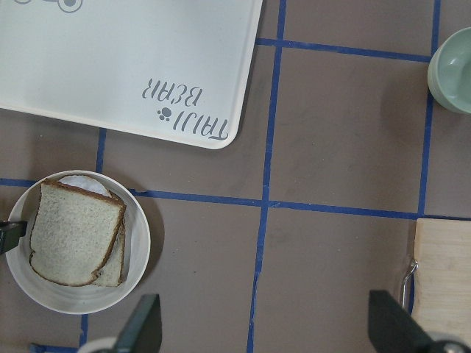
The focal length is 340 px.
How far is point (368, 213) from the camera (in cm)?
51.1
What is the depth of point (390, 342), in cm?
12.5
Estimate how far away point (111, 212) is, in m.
0.451
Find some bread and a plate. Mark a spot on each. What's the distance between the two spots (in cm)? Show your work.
Bread: at (77, 223), depth ≈ 45.2 cm
Plate: at (87, 299), depth ≈ 48.9 cm
Offset across the image ≈ 11.4 cm
Depth offset = 48.9 - 45.2 = 3.7 cm
Straight-line distance = sqrt(offset across the image^2 + depth offset^2) = sqrt(11.4^2 + 3.7^2) = 12.0 cm
